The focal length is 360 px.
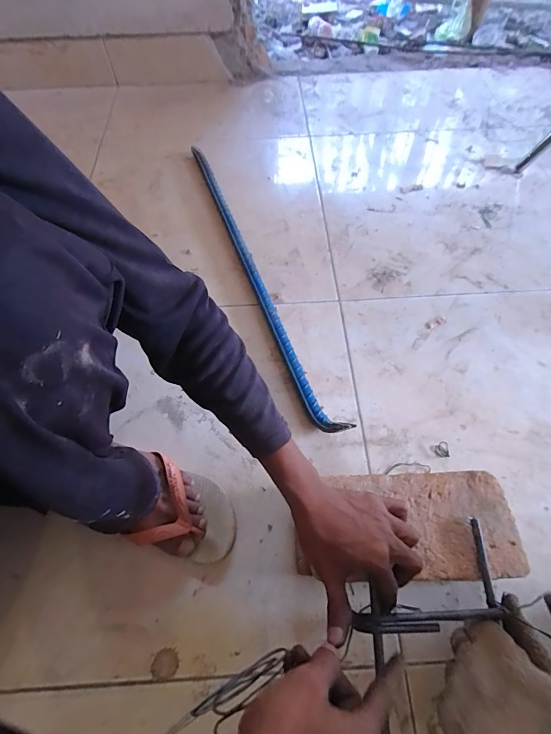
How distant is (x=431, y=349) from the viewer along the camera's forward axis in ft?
1.925

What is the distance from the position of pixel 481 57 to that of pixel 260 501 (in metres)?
1.256

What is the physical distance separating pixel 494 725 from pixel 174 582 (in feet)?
1.076

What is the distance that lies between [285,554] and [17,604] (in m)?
0.322

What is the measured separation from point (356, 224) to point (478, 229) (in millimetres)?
233

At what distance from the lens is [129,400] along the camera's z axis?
1.782ft

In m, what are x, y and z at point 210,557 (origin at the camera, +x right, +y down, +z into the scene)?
(-0.078, 0.229, 0.432)

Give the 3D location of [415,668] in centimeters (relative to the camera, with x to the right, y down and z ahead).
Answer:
(14.9, 32.1, 38.4)

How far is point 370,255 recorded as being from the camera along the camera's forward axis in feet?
2.238

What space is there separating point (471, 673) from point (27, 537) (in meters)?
0.503

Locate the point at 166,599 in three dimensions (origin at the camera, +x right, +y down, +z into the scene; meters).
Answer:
(-0.128, 0.274, 0.425)

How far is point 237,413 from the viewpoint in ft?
1.068

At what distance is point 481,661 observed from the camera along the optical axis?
11.60 inches

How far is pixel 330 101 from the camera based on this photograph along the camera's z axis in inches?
36.16

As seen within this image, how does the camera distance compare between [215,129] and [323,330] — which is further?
[215,129]

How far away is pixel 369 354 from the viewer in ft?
1.915

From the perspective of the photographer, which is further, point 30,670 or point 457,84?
point 457,84

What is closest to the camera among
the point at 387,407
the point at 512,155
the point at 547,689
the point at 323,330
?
the point at 547,689

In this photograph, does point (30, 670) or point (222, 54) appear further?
point (222, 54)

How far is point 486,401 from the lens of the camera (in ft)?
1.769

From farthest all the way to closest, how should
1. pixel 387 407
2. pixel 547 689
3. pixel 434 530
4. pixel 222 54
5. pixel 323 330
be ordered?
pixel 222 54 → pixel 323 330 → pixel 387 407 → pixel 434 530 → pixel 547 689

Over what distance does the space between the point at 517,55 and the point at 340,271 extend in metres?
0.917

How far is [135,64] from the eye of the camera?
873mm
